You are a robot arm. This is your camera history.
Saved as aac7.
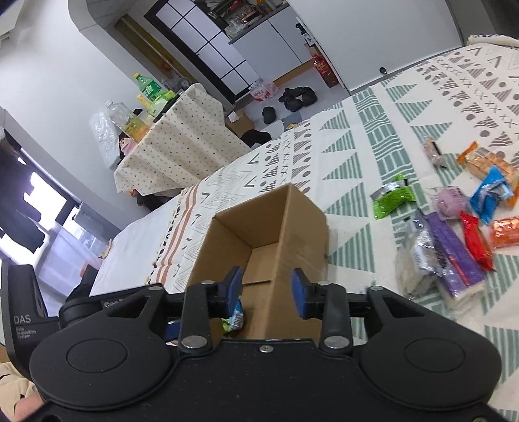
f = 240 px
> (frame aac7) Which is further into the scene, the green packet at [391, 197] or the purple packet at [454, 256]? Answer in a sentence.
Depth comparison of the green packet at [391, 197] and the purple packet at [454, 256]: the farther is the green packet.
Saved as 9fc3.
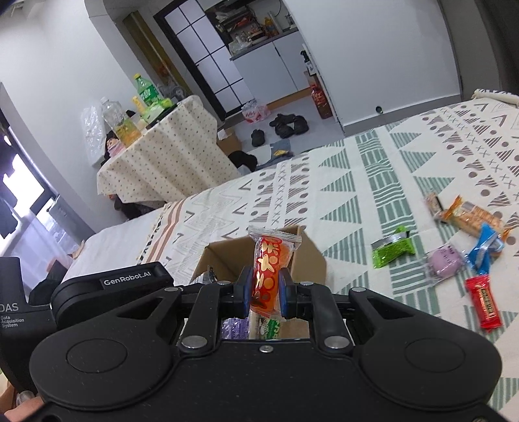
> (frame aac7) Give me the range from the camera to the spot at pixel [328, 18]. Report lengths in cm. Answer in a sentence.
From where the picture was taken, the spot at pixel [328, 18] is about 100.0 cm away.
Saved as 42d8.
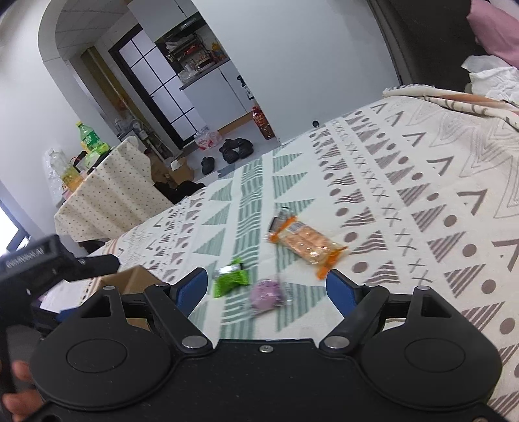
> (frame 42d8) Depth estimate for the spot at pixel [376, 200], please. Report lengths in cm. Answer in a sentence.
The range from the camera to the spot at pixel [376, 200] is 30.4 cm.
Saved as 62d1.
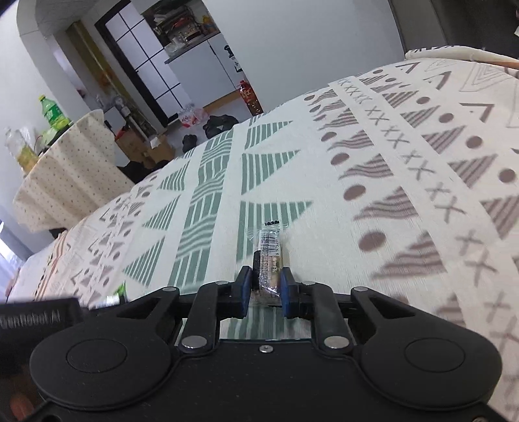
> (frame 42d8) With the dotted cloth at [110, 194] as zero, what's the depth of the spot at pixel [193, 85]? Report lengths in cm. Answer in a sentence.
With the dotted cloth at [110, 194] set to zero depth, the spot at pixel [193, 85] sits at 146.9 cm.
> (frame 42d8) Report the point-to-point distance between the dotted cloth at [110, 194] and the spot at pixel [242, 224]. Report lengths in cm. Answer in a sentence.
Between the dotted cloth at [110, 194] and the spot at pixel [242, 224], the distance is 72.3 cm.
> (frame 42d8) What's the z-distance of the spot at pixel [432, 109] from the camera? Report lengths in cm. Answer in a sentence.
The range from the camera to the spot at pixel [432, 109] is 32.8 cm.
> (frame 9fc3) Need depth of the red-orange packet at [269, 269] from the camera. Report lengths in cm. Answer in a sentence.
The red-orange packet at [269, 269] is at a depth of 12.9 cm.
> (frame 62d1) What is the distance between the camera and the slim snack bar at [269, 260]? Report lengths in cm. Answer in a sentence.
The slim snack bar at [269, 260] is at a depth of 13.5 cm.
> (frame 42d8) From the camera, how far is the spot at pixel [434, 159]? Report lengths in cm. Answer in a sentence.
In camera coordinates, the spot at pixel [434, 159] has a depth of 28.4 cm.
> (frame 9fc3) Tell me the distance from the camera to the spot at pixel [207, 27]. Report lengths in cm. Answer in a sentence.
The camera sees the spot at pixel [207, 27] at a depth of 233.0 cm.
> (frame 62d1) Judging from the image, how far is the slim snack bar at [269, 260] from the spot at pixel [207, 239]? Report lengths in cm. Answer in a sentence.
Going straight from the slim snack bar at [269, 260] to the spot at pixel [207, 239] covers 10.7 cm.
